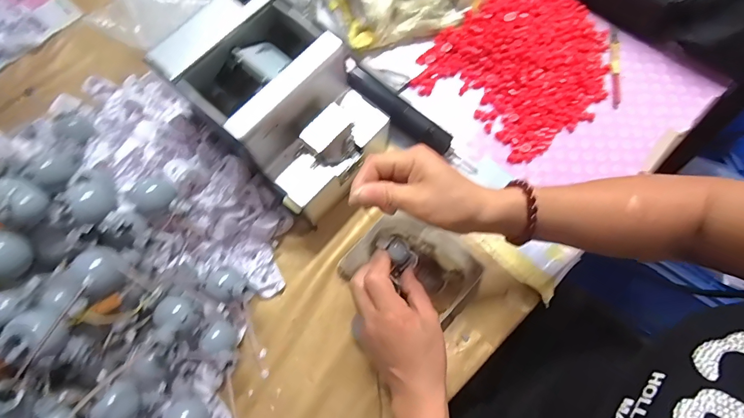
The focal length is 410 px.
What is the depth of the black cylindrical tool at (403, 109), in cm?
45.9
